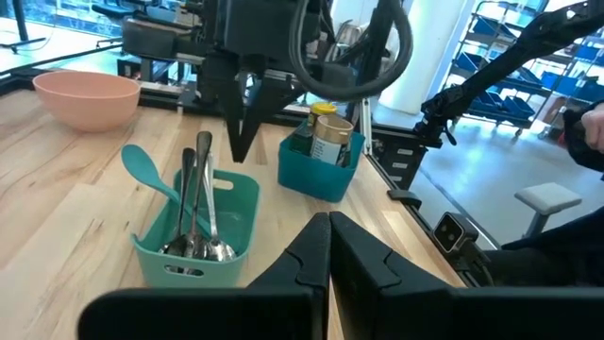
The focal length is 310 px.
> Which would the camera see as farther away: pixel (437, 117) or pixel (48, 172)? Answer in a sentence.
Between pixel (437, 117) and pixel (48, 172), the object deeper in the scene is pixel (437, 117).
> is pixel (546, 92) further away than 300 in from cam
True or false?
False
> Note to self: check how much farther pixel (556, 169) is from the camera than pixel (281, 135). Answer in a sentence.
With pixel (281, 135) set to zero depth, pixel (556, 169) sits at 117.7 in.
